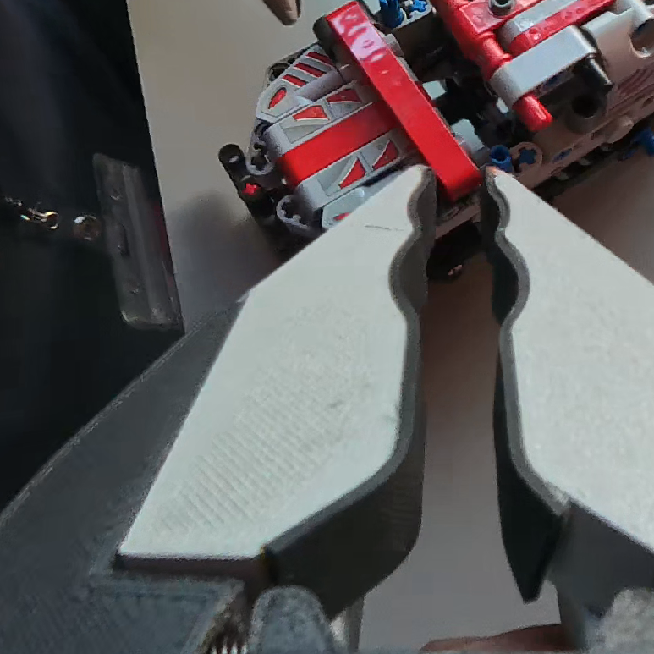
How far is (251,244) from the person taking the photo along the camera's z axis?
0.229 m

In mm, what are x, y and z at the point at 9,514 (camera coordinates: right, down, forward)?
(-30, 18, 78)

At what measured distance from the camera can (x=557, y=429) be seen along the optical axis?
7.5 cm

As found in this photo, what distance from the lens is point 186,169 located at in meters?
0.238

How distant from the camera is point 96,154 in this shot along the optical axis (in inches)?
11.17

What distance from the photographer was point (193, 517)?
7.4 cm

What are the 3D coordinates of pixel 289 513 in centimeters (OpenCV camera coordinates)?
(-0.3, 1.8, 7.2)

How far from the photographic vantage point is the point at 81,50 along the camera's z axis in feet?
1.008

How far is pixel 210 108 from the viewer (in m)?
0.241

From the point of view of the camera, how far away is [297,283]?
0.103 metres

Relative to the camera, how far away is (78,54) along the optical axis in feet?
0.994
